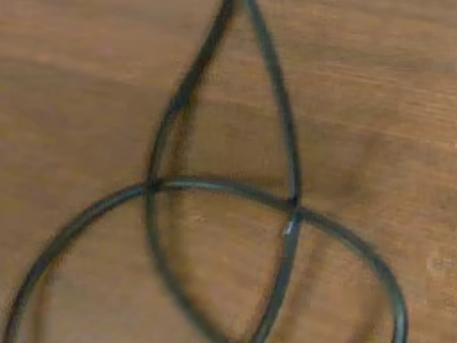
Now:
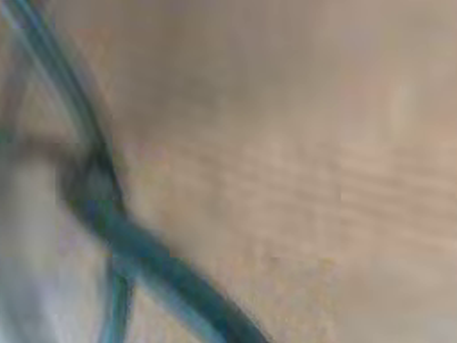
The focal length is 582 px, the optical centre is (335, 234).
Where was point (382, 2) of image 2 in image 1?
[422, 193]
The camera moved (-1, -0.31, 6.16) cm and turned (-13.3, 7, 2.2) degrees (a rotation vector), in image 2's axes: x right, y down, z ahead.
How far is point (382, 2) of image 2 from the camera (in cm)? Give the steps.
In image 1: (422, 193)
Lens distortion: small
Without the rotation = (422, 193) rotated by (13.3, -7, -2.2) degrees = (348, 51)
Parallax in y = 51 − 2 = 49 px
Pixels from centre = 51 − 234 = -183 px
Depth = (focal length × move down − pixels from centre × move ahead) / parallax = (582 × (-0.31) − (-183) × 6.16) / 49 = (-180.42 − (-1127.28)) / 49 = 946.86 / 49 = 19.3 cm
